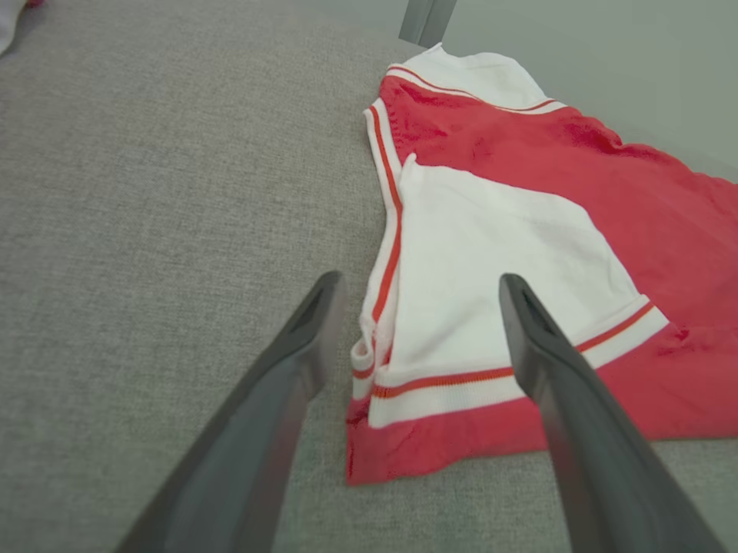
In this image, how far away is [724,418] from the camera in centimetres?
16.0

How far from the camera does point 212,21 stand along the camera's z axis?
257mm

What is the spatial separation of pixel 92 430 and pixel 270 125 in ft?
0.499

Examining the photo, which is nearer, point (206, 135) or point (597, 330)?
point (597, 330)

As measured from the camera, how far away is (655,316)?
0.539ft

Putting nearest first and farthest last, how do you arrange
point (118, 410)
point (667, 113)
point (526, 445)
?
point (118, 410)
point (526, 445)
point (667, 113)

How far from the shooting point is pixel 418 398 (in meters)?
0.124

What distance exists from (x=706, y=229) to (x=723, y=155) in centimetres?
89.4

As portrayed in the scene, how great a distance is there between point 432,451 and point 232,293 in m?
0.089

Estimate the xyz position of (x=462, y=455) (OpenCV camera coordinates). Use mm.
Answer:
(32, 62, 127)

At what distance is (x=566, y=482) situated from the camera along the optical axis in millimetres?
61

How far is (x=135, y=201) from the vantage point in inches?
5.99

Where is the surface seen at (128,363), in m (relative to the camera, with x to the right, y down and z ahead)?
(-0.073, 0.027, 0.122)

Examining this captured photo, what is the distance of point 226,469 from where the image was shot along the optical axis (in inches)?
2.43

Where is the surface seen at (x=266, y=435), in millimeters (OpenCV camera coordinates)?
(-18, 28, 68)

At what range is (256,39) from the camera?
255 mm

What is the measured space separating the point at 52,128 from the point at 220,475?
0.175 metres

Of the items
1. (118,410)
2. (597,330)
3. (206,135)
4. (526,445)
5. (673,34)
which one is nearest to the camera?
(118,410)

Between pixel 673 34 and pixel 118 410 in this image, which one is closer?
pixel 118 410

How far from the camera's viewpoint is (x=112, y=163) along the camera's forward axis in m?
0.160

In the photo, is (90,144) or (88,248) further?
(90,144)

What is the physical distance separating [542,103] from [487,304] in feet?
0.783

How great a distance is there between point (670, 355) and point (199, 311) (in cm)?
21.0
